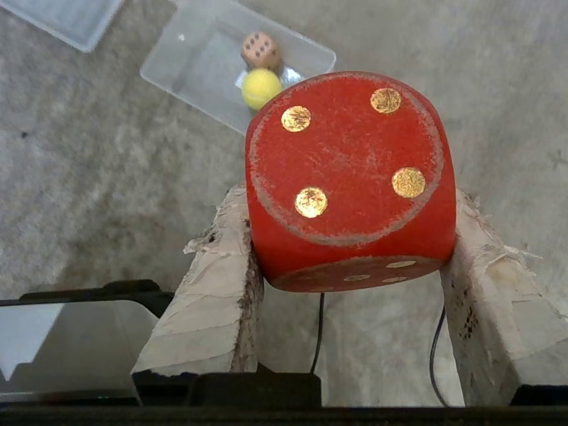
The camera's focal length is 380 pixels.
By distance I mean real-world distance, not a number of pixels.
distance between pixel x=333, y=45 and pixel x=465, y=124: 25.8 centimeters
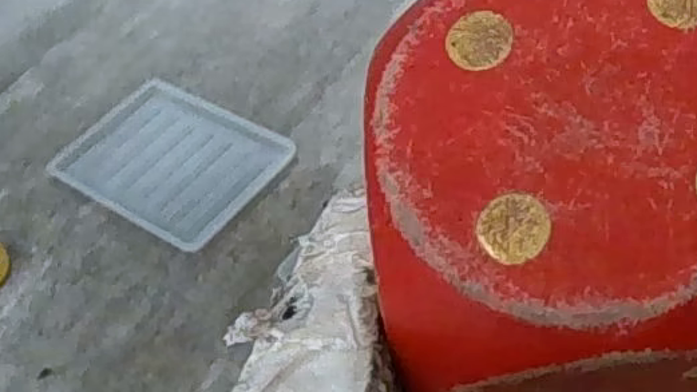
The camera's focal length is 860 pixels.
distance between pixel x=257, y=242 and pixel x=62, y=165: 30.9 centimeters
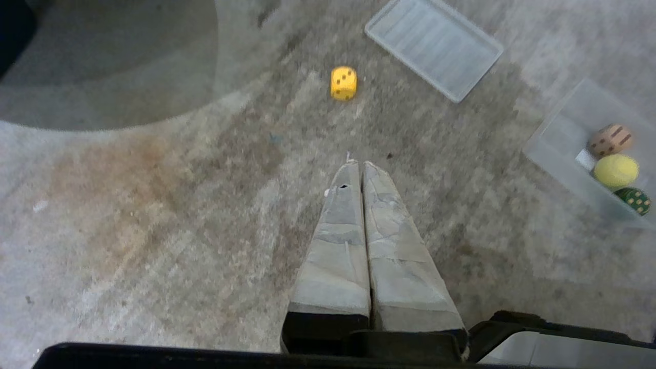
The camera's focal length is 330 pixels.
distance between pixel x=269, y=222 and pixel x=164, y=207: 20.2 centimeters
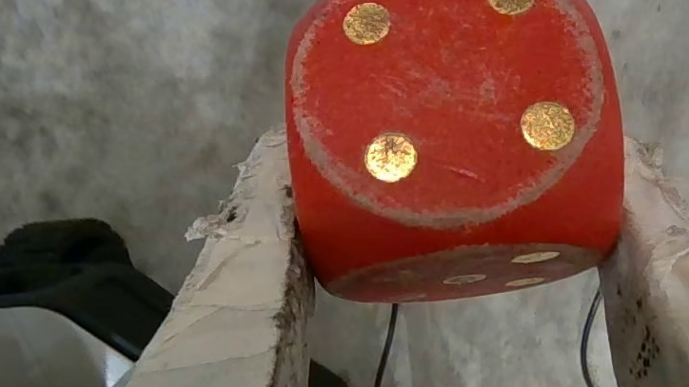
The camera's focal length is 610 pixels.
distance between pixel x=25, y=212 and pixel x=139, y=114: 15.2 centimeters
